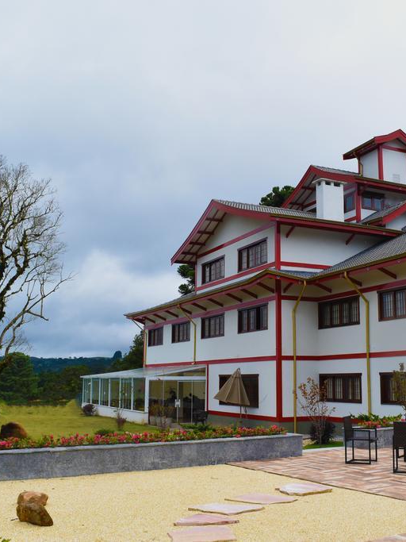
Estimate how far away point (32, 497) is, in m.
7.742
